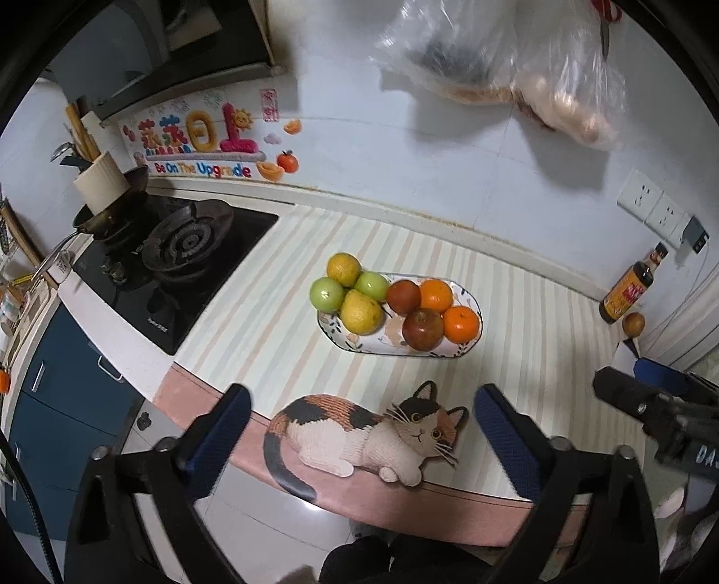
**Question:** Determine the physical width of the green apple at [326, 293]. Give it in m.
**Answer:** about 0.050 m

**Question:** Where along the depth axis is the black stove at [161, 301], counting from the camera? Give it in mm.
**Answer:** about 466 mm

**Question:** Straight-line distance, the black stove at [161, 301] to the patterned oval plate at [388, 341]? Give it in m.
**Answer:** about 0.465 m

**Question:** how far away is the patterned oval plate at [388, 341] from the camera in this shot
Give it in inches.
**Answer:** about 16.9 in

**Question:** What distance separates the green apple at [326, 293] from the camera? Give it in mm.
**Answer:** about 395 mm

